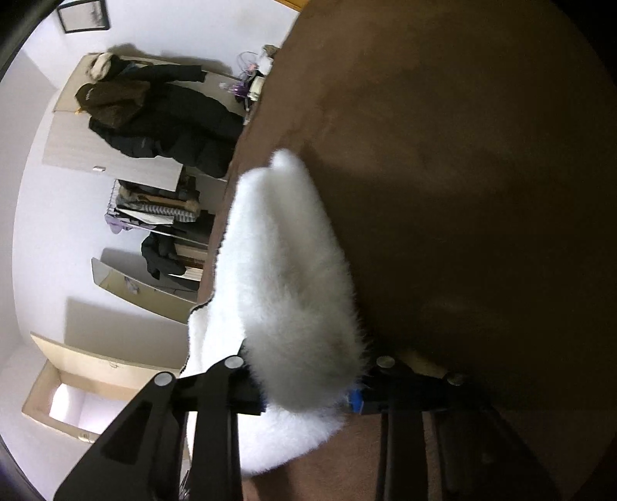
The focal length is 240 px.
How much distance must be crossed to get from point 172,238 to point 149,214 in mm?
283

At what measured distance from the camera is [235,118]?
125.5 centimetres

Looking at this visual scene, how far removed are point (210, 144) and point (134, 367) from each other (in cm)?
185.7

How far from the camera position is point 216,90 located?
1.207 metres

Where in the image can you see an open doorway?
[69, 401]

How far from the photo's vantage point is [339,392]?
0.274 ft

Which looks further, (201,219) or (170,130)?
(201,219)

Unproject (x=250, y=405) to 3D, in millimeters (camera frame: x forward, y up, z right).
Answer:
(69, -49, -19)

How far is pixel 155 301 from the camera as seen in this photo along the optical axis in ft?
6.296

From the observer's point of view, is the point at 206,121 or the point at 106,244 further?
the point at 106,244

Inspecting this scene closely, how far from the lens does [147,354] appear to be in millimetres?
2024

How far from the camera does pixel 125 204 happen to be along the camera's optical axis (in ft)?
4.695

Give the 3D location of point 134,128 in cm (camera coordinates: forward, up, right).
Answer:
(92.1, 73.8, -97.0)

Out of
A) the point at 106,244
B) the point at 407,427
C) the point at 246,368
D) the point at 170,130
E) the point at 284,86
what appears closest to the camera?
the point at 407,427

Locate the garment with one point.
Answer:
(285,270)

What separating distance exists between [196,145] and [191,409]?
4.775ft

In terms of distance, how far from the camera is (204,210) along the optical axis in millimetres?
2051

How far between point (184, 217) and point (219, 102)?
34.61 inches

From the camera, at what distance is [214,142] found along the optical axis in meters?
1.224
